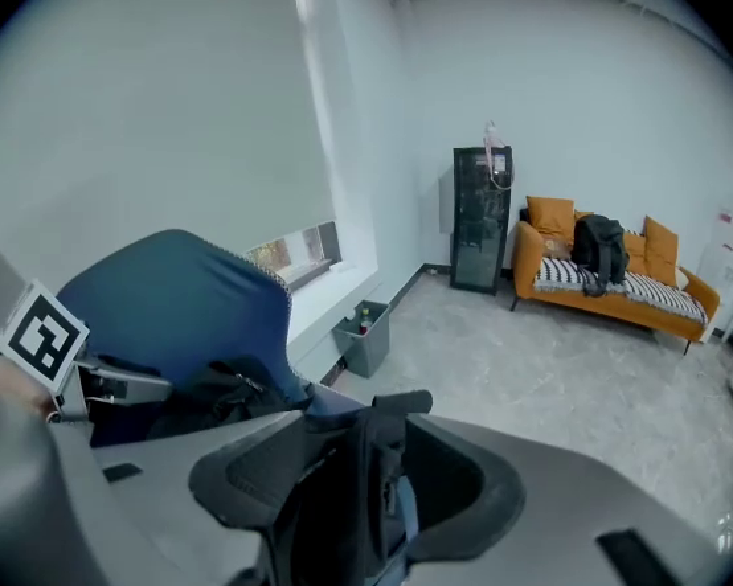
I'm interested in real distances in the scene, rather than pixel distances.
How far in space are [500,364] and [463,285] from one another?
769mm

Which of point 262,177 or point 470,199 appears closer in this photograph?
point 262,177

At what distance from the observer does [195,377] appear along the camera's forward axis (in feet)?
0.725

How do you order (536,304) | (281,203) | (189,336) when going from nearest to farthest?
1. (189,336)
2. (281,203)
3. (536,304)

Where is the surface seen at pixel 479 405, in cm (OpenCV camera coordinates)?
(47.4, 45.3, 69.1)

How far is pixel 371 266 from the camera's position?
109.3 centimetres

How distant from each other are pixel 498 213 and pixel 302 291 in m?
1.307

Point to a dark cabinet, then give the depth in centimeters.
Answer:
(479, 220), 124.6 centimeters

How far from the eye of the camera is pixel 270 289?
13.51 inches

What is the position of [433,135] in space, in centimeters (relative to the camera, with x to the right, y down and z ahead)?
(53.7, -126.2, 136.5)

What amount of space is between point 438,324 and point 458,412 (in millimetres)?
581

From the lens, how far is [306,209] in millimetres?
851

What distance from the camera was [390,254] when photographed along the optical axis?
121.5 cm

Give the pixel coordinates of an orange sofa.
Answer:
(596,304)

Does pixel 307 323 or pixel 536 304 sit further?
pixel 536 304

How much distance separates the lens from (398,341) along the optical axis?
1.104 meters

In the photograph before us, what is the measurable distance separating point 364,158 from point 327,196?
0.256 m

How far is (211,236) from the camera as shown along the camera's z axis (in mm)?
523

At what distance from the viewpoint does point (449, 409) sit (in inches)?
27.60
